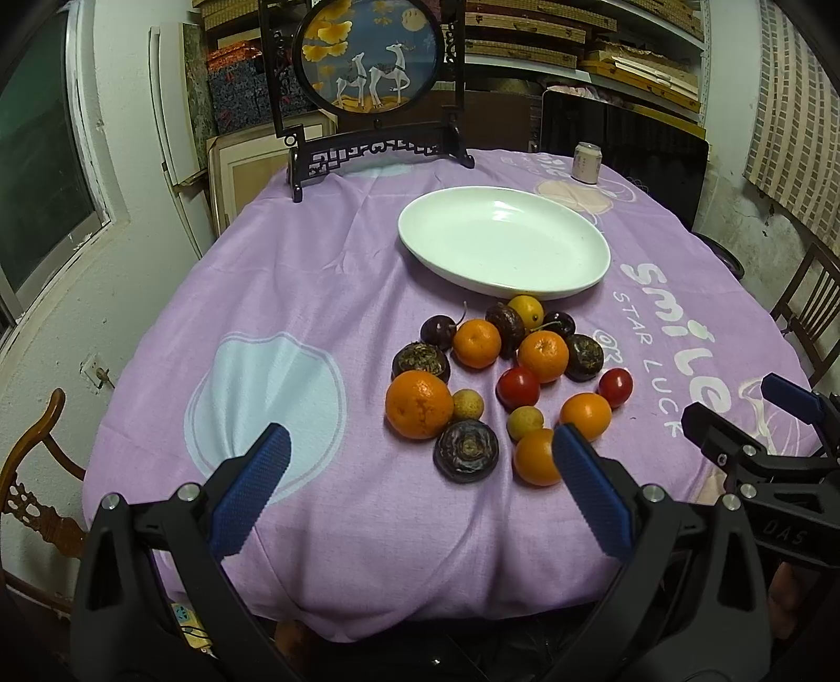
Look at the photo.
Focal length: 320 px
The range from the camera to the purple cloth is eleven inches.
The white plate sits fifteen inches from the camera.
